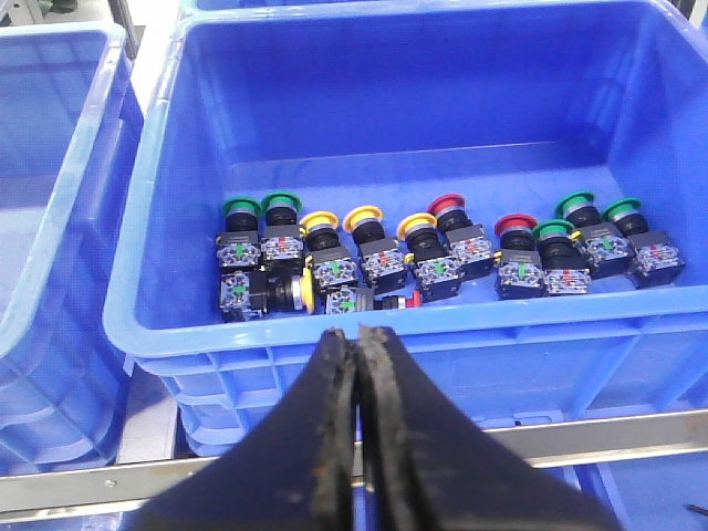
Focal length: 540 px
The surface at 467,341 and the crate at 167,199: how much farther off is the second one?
by 6.5 cm
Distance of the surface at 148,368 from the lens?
Roughly 28.3 cm.
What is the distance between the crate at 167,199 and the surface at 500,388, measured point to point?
Around 24.9 cm, point to point.
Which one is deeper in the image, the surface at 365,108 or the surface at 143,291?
My answer is the surface at 365,108.
